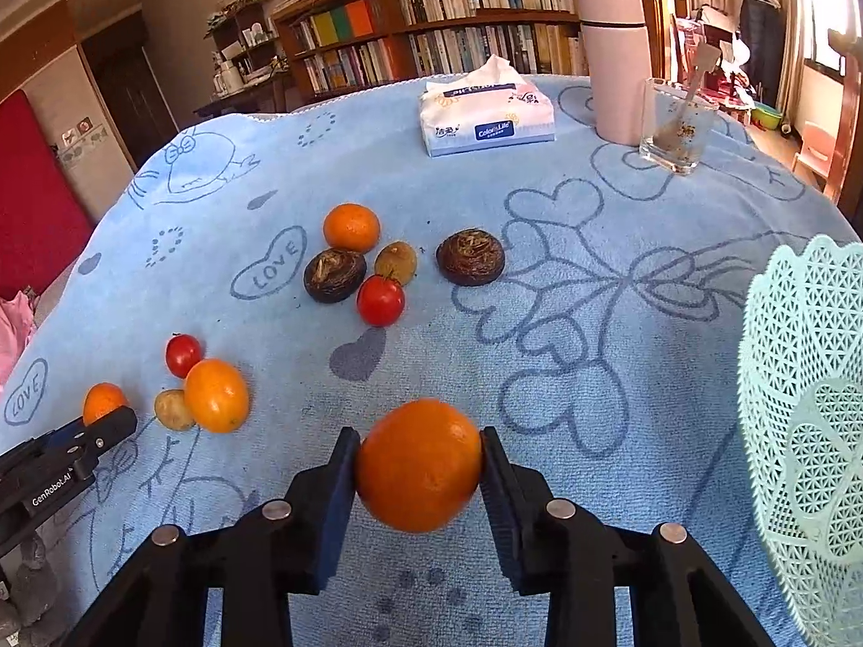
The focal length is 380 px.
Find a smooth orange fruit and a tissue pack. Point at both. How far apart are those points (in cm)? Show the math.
Smooth orange fruit: pixel (417, 467), depth ≈ 10.2 cm
Tissue pack: pixel (486, 109), depth ≈ 29.6 cm
Gap across the image ≈ 25.6 cm
Depth gap = 29.6 - 10.2 = 19.4 cm
Straight-line distance = √(gap across the image² + depth gap²) = √(25.6² + 19.4²) = 32.1 cm
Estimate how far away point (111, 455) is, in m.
0.198
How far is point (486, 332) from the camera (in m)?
0.196
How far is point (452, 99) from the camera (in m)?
0.304
